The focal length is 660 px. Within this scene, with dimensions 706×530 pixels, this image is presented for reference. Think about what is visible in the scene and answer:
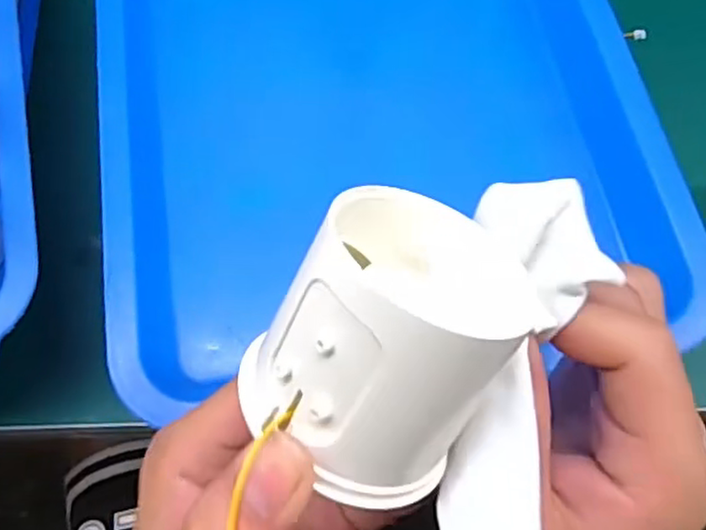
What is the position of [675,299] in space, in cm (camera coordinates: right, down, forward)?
(13.9, 1.3, 29.8)

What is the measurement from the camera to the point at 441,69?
37.3cm

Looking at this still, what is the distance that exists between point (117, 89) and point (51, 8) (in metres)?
0.15

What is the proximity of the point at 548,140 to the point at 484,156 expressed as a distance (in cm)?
3.3

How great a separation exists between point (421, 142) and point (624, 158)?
0.10 meters

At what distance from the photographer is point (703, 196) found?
434mm

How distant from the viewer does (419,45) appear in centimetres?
37.9

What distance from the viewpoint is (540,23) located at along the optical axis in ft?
1.21

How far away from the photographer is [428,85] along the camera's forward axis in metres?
0.37

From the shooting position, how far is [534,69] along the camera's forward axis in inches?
14.20

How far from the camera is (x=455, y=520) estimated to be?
16.8cm

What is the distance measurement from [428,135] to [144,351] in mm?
190

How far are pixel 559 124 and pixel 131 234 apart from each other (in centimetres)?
22.4

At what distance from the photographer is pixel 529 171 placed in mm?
349

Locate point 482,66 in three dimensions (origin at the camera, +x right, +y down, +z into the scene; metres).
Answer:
(0.072, -0.113, 0.370)

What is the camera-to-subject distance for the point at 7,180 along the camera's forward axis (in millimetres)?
302

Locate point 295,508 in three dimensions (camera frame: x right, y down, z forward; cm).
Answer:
(-1.3, 5.2, 14.8)
